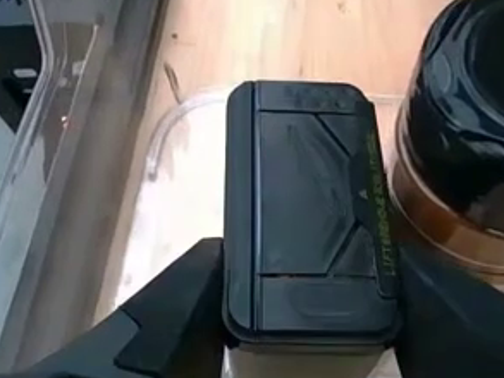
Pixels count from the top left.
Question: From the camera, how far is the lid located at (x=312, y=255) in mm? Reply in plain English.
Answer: The lid located at (x=312, y=255) sits about 92 mm away.

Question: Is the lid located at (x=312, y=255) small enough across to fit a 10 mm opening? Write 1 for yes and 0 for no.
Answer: 0

